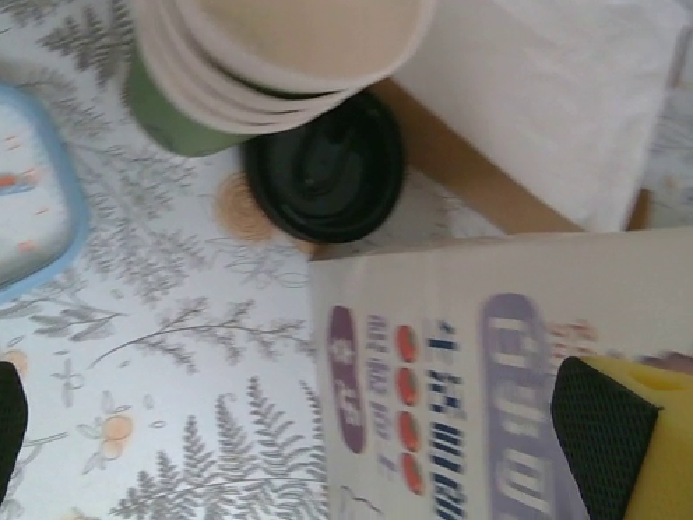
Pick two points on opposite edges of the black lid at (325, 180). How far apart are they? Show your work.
Physical span ≈ 9.1 cm
Endpoints: (259, 209), (404, 146)
Span in the image = √((404 - 259)² + (209 - 146)²) = 158 px
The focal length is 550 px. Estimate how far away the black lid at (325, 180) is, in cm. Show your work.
Depth = focal length × physical span / span in the image = 550 × 9.1 / 158 = 31.7 cm
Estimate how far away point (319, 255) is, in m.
0.315
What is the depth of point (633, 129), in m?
0.369
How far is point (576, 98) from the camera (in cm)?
36.1
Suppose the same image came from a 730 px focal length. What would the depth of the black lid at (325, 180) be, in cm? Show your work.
Depth = focal length × physical span / span in the image = 730 × 9.1 / 158 = 42.0 cm
